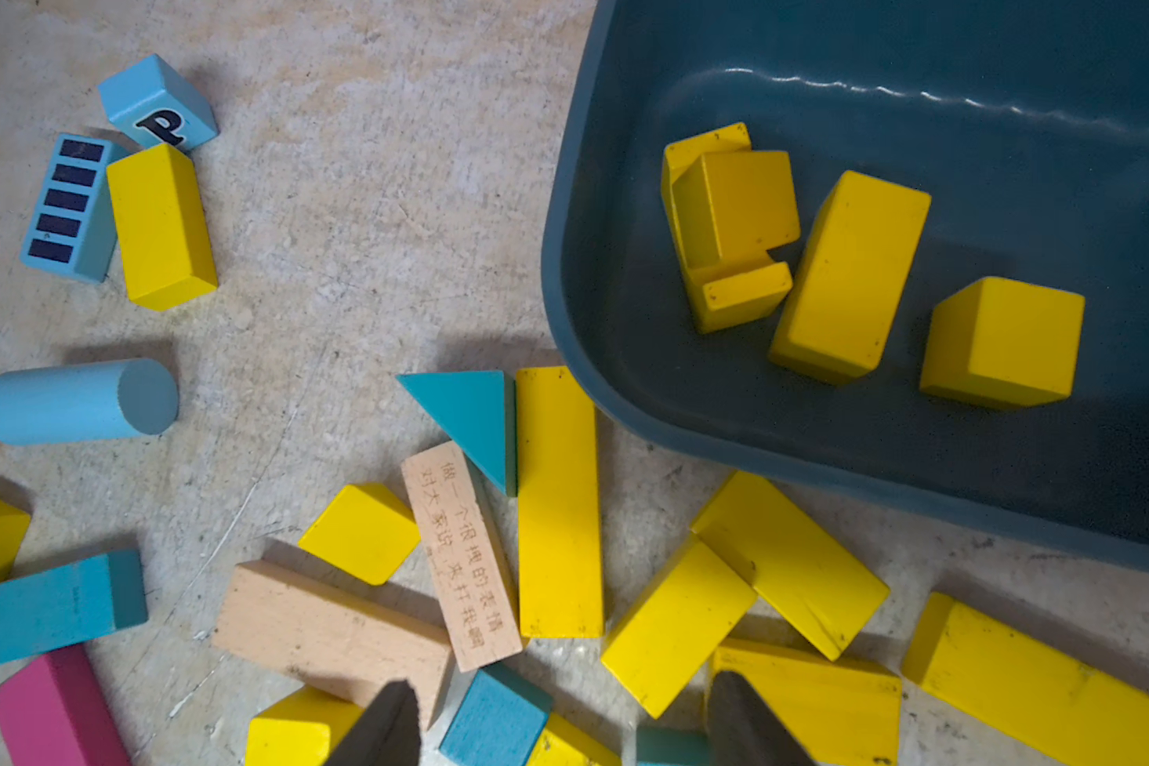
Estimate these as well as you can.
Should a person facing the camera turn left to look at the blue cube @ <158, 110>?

no

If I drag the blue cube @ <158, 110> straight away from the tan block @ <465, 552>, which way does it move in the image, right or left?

left

